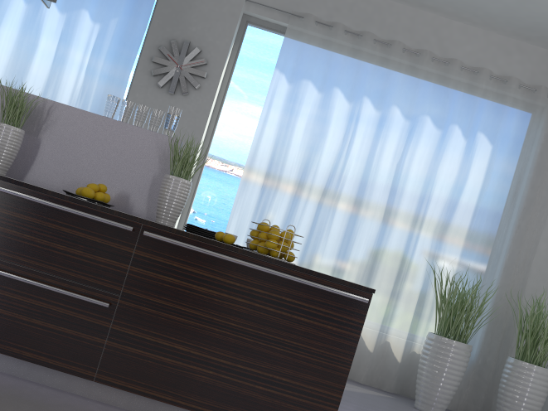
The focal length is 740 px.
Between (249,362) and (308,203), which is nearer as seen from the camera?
(249,362)

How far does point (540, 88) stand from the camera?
6.90m

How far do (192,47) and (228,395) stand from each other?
4.19 metres

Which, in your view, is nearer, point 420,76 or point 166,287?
point 166,287

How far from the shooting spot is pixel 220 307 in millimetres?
3283

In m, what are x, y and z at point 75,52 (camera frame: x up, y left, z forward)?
(1.40, 1.83, 6.77)

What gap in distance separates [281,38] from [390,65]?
107 centimetres

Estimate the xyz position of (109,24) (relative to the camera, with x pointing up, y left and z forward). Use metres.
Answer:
(1.66, 1.52, 6.80)

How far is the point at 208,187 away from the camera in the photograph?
6939 mm

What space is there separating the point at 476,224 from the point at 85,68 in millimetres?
3854

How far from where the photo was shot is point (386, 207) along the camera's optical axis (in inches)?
267

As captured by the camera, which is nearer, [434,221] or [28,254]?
[28,254]

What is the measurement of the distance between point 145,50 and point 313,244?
234 cm

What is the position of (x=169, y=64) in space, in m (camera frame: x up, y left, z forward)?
(1.27, 0.94, 6.65)

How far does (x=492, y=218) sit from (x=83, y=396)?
4662 mm

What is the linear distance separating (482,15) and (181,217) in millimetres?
3288

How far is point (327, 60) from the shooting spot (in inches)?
269

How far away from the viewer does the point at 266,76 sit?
7.03 meters

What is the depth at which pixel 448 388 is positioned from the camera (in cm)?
609

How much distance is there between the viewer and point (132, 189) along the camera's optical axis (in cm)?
377

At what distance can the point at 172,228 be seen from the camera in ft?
10.8
